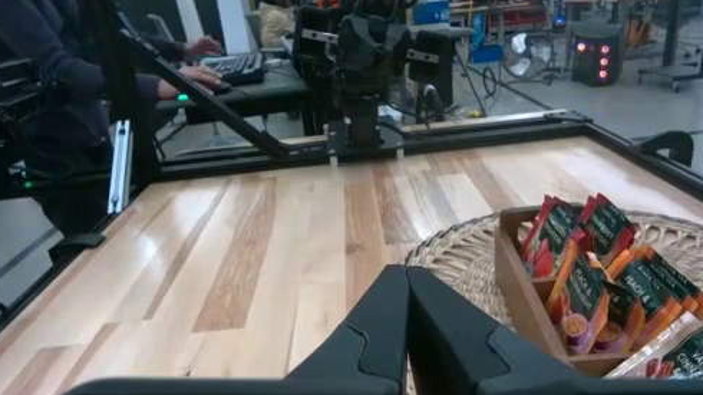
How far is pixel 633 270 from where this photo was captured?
0.929ft

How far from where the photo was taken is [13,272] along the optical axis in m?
2.391

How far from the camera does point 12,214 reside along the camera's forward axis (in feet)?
10.265

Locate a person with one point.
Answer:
(16, 26)

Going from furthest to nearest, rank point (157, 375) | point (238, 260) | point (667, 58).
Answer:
point (667, 58) > point (238, 260) > point (157, 375)

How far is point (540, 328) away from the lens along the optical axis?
28.0cm

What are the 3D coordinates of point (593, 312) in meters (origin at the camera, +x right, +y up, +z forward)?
(0.139, -0.066, 0.263)

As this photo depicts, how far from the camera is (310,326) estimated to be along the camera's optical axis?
387mm

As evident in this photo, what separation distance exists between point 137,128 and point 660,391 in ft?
2.643

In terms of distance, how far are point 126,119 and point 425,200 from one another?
484 mm

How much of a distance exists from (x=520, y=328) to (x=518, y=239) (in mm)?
82

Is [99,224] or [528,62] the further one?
[528,62]

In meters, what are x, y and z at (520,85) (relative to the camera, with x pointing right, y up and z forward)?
(1.750, 1.158, 4.790)

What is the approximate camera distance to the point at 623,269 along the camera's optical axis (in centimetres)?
29.1

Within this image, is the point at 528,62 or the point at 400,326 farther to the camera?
the point at 528,62

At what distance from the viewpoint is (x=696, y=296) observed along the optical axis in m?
0.247

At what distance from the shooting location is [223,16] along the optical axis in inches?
169.97

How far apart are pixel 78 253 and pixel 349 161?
399 mm
